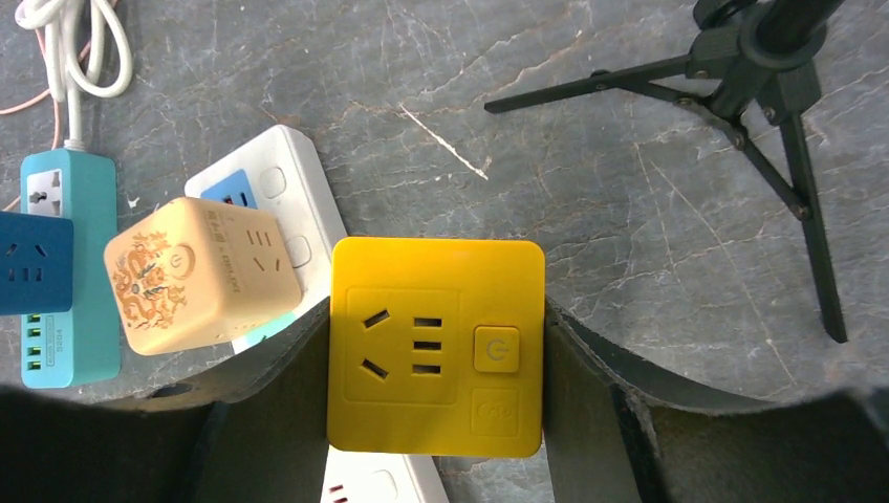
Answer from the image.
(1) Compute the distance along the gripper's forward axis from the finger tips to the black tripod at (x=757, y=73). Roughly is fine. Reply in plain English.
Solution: 2 inches ahead.
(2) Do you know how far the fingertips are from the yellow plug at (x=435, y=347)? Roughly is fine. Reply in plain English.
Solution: About 1 inch straight-line.
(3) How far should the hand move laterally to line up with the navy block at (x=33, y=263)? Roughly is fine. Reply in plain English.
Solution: Roughly 9 inches to the left for the navy block at (x=33, y=263).
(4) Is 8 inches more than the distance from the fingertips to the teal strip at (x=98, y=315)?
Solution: no
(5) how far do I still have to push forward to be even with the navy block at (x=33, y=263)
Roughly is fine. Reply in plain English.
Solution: Around 3 inches to go.
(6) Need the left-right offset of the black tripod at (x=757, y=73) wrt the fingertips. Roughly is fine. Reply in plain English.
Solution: My estimate is 4 inches to the right.
